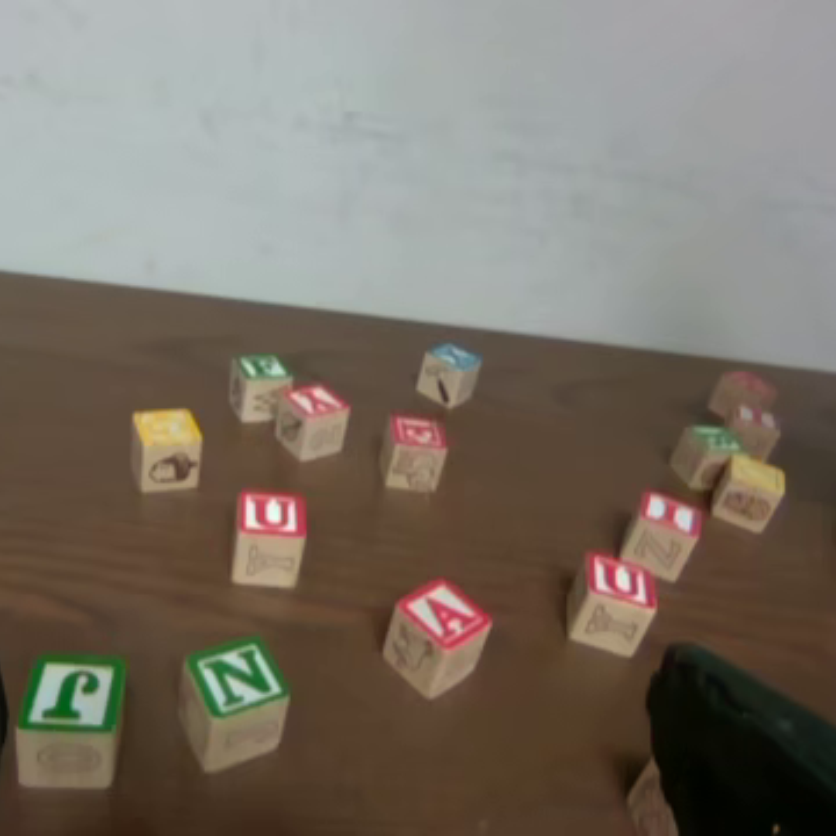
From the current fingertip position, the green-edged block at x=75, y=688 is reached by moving 80 mm left, 115 mm down and 111 mm forward.
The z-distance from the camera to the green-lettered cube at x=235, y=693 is 255 mm.
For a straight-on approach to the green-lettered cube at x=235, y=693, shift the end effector 28 mm left and 123 mm down.
